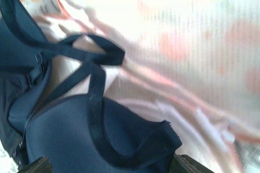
how far do I still have to push forward to be even with the cup located at (91,151)
(in inches) Reply in plain English.
Answer: Something like 1.8 inches.
Lateral offset direction of the cup located at (91,151) relative to the TCP: left or right? Reply in plain English.
Answer: That's left.
